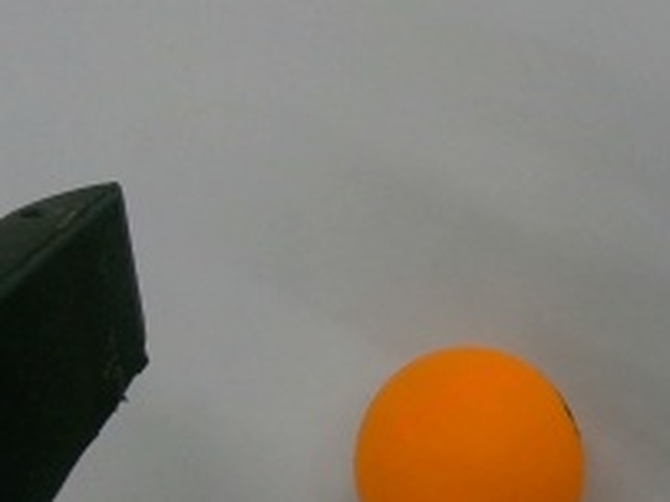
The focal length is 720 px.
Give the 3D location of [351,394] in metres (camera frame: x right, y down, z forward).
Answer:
(0.004, 0.031, 0.158)

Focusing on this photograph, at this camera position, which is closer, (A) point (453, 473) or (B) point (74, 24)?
(A) point (453, 473)

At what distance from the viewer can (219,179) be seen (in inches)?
7.41

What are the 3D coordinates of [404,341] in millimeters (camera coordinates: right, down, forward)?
(16, 20, 159)

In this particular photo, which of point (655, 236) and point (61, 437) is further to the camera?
point (655, 236)

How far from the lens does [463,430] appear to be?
116 mm

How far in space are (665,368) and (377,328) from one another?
0.062 m

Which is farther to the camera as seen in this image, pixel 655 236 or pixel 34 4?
pixel 34 4

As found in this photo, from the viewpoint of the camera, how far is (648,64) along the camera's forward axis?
16.8 centimetres

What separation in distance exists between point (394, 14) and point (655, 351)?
0.368 feet

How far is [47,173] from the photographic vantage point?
20.4cm

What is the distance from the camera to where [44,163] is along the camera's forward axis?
0.206 m

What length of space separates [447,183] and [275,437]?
70mm

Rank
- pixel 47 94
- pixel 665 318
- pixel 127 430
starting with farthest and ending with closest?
pixel 47 94 → pixel 127 430 → pixel 665 318

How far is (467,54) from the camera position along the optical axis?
183 mm

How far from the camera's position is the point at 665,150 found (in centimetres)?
15.8

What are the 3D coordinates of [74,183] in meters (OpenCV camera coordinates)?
(-0.068, -0.018, 0.201)

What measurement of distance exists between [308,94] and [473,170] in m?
0.051

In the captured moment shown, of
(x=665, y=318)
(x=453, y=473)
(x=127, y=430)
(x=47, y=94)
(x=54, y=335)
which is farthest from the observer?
(x=47, y=94)

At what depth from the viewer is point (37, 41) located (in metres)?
0.226

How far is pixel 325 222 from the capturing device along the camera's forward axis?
6.90 inches

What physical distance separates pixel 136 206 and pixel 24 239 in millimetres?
113

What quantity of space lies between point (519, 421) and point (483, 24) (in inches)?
4.43
